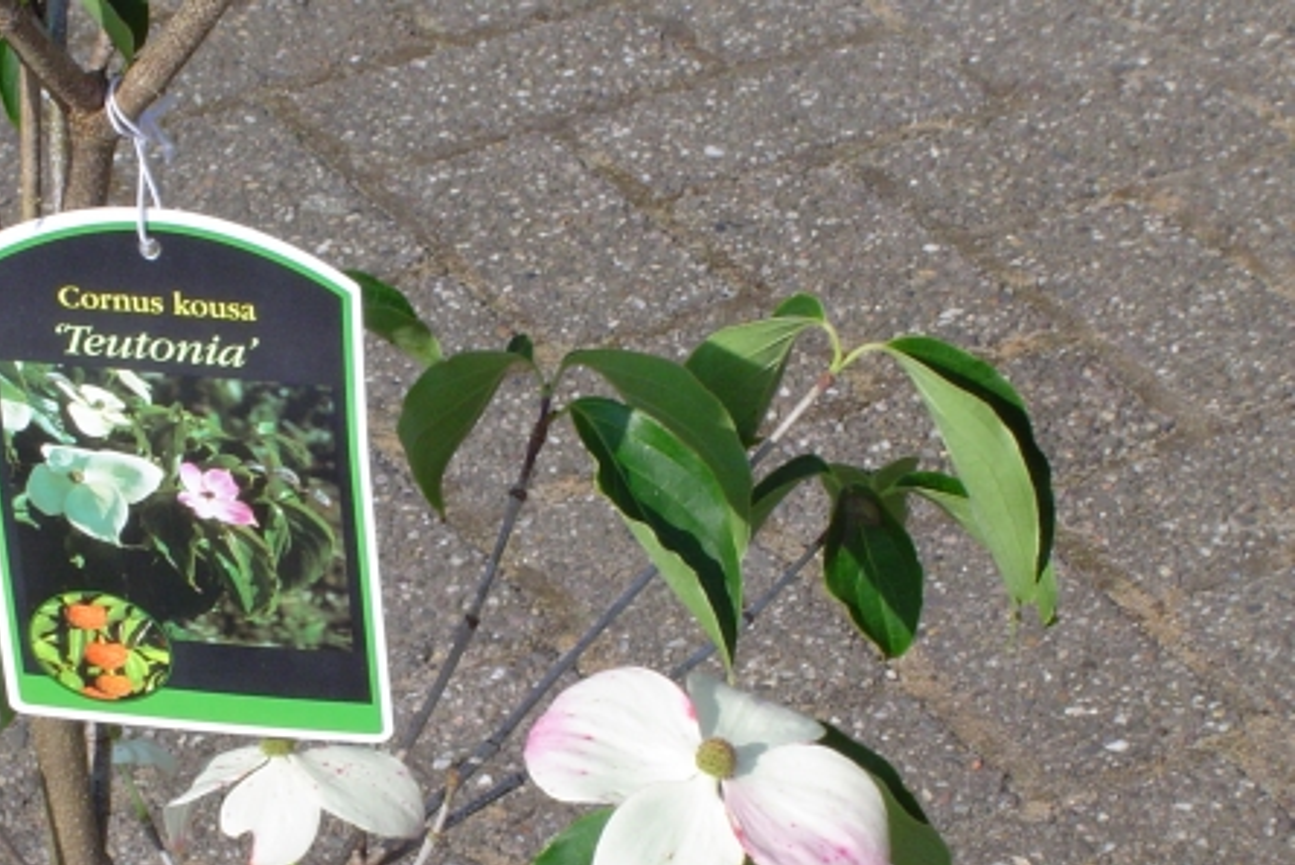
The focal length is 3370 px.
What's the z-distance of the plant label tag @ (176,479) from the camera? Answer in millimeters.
807mm

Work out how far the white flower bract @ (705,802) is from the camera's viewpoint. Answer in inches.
29.9in

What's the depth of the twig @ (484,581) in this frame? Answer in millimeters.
863mm

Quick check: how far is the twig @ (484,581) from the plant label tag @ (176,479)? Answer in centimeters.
9.6cm

